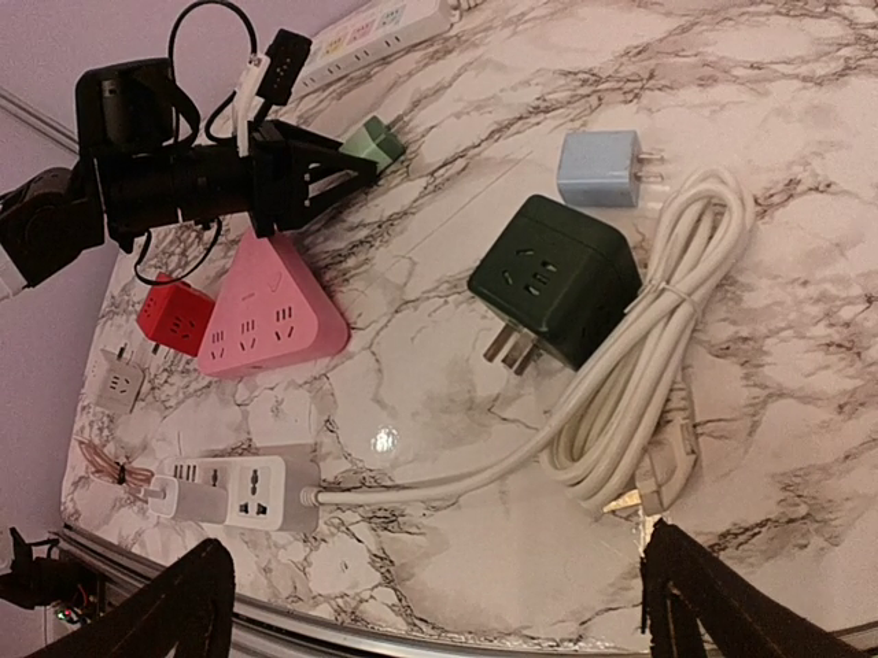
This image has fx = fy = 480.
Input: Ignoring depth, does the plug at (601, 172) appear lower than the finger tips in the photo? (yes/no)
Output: no
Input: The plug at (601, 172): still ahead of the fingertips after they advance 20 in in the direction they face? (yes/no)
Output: no
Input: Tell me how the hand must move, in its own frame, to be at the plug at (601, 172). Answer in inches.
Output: right: 3.6 in / up: 2.4 in / forward: 7.2 in
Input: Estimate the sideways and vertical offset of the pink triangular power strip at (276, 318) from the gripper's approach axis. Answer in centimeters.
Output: left: 10.7 cm / down: 4.9 cm
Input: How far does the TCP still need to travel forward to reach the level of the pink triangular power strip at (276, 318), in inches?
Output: 9.2 in
